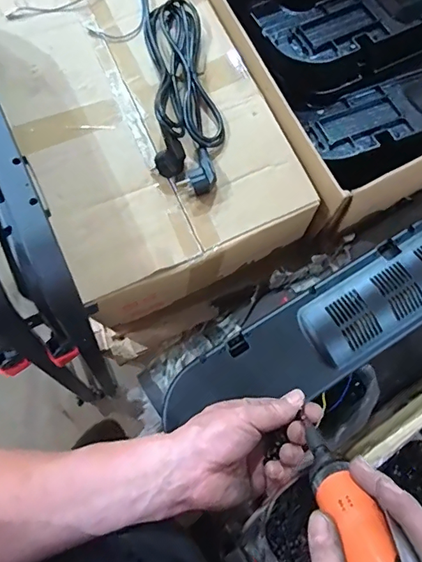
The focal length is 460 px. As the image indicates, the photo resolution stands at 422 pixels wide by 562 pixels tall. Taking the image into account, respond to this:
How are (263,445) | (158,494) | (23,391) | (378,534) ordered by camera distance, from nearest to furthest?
(378,534)
(158,494)
(263,445)
(23,391)

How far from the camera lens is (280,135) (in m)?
0.614

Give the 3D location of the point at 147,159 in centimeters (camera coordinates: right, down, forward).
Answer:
(-8.6, -16.8, 61.9)

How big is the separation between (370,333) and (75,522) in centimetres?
37.3

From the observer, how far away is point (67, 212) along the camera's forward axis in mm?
600

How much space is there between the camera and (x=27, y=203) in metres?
0.466

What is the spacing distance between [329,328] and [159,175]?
0.299 m

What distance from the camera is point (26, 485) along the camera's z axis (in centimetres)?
40.8

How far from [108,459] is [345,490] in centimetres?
20.4

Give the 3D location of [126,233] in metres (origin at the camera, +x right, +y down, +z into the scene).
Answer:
(-0.106, -0.062, 0.587)

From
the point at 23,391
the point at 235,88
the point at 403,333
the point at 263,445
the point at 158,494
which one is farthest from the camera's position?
the point at 23,391

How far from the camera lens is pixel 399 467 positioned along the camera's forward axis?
697mm

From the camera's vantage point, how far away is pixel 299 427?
0.454 meters

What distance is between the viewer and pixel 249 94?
0.629 metres

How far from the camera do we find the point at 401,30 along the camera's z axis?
66.1 centimetres

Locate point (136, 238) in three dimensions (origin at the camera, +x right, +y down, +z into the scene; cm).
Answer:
(-9.2, -5.6, 58.4)

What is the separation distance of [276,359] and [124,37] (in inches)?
20.11

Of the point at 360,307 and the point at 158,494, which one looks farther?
the point at 360,307

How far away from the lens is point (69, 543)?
1.346 ft

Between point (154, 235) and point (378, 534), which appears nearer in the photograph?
point (378, 534)

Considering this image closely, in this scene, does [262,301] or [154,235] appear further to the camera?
[262,301]

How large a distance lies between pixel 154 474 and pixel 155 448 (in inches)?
0.82

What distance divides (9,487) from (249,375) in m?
0.269
